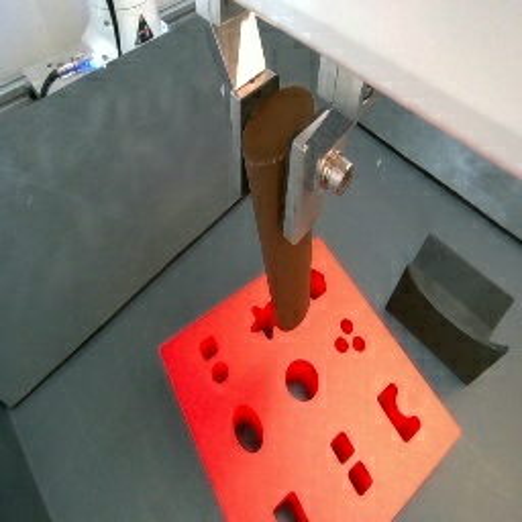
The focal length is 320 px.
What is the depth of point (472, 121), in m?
0.062
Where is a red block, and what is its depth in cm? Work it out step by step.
Location: (304, 423)
Edge pixels: (210, 479), (398, 345)
Apparent span = sqrt((398 - 210)^2 + (479 - 345)^2) = 231 px
True span ≈ 22.9 cm
Distance = focal length * true span / apparent span = 320 * 22.9 / 231 = 31.7 cm
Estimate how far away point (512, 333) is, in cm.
42.7
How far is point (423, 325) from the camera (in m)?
0.402
